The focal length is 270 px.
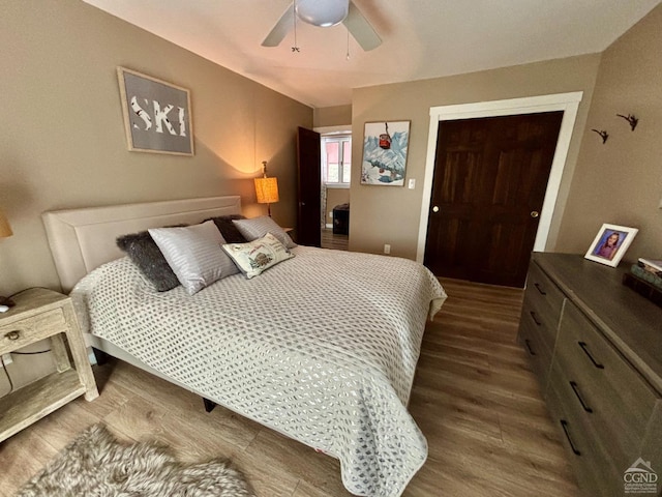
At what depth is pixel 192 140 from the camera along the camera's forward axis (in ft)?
8.00

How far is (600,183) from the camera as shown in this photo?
2.20 meters

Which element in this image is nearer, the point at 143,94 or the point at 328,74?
the point at 143,94

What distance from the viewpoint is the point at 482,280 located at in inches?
131

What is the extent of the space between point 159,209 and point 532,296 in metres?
2.88

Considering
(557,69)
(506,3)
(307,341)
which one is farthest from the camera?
(557,69)

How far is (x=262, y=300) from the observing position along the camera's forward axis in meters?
1.47

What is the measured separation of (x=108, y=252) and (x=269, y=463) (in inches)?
66.7

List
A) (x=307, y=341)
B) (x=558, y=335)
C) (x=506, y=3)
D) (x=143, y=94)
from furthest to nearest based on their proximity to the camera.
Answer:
(x=143, y=94), (x=506, y=3), (x=558, y=335), (x=307, y=341)

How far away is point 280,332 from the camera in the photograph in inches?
46.4

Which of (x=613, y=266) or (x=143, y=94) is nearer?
(x=613, y=266)

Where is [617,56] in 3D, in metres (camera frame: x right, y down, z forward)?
(2.32, -1.56, 2.15)

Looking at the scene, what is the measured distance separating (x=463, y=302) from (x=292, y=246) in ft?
6.24

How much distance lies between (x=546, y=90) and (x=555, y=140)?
493 mm

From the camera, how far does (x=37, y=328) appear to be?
136 cm

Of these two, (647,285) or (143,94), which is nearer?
(647,285)

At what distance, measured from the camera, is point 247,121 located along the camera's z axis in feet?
9.96

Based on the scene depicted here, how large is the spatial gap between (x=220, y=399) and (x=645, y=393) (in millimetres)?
1586

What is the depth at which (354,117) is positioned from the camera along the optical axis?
11.3 feet

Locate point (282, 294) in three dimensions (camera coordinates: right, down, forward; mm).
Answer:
(-280, 268, 1543)

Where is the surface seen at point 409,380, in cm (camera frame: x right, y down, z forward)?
(37, 62, 124)

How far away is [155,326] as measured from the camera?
4.66ft

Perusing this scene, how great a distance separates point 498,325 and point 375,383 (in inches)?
77.4
